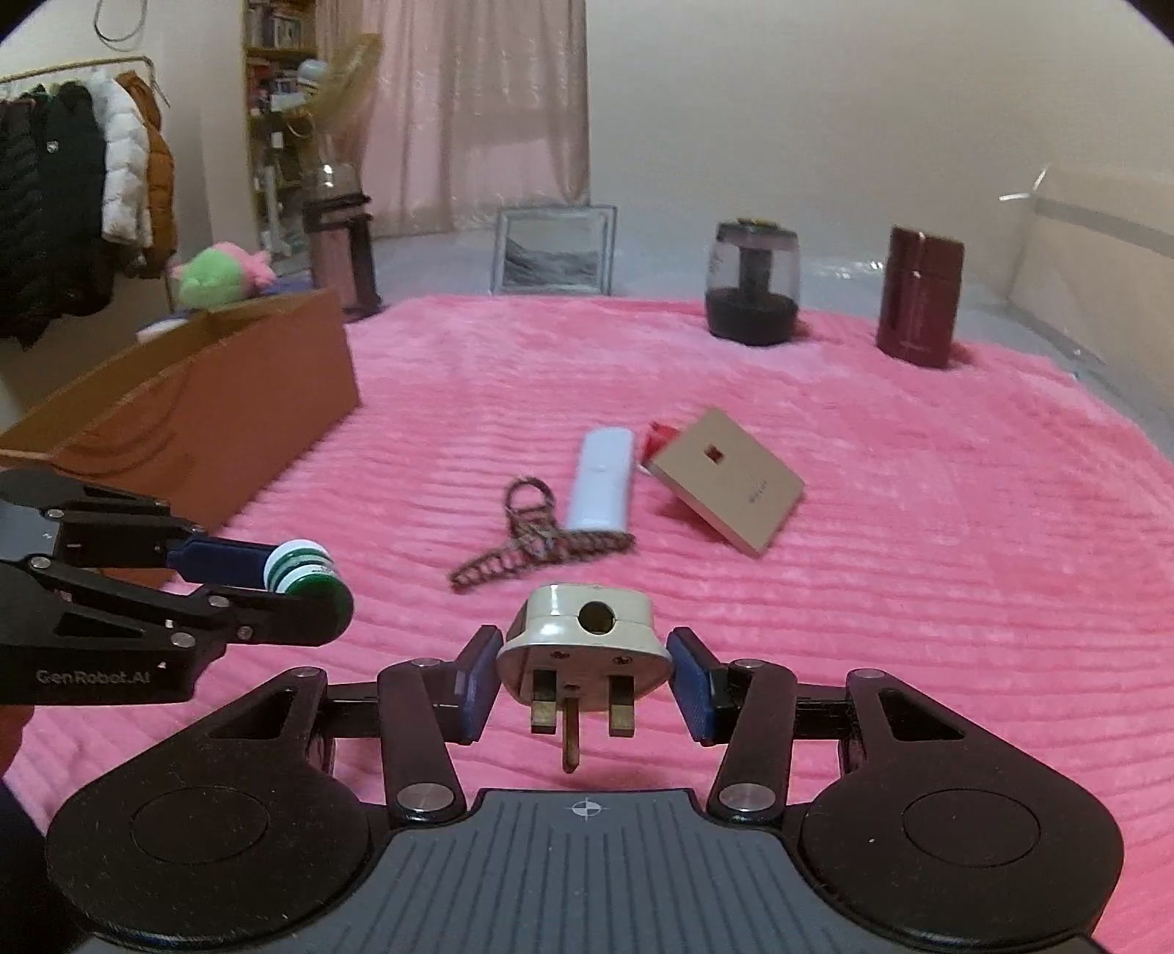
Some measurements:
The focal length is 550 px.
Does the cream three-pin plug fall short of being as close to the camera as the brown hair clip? No
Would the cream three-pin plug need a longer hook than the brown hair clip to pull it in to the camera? No
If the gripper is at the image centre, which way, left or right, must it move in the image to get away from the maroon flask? Left
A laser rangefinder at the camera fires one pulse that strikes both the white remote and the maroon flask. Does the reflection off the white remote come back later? No
